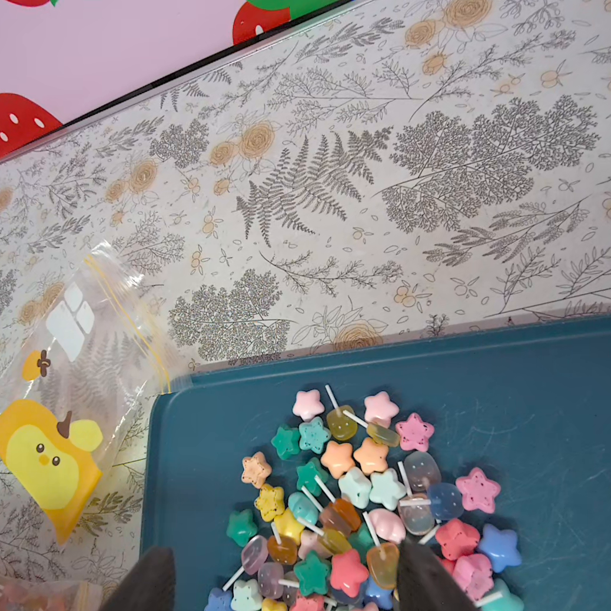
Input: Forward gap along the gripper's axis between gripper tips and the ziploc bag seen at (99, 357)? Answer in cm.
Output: 30.4 centimeters
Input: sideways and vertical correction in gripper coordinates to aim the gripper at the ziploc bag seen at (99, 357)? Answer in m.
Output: 0.196 meters to the left / 0.108 meters down
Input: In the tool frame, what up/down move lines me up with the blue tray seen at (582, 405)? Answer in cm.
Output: 5.0 centimeters down
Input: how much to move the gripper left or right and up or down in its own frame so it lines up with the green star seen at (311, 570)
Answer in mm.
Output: 17 millimeters to the right / 143 millimeters down
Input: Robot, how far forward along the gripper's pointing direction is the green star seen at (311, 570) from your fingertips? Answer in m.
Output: 0.103 meters
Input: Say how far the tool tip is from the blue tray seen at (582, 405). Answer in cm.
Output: 23.3 centimeters
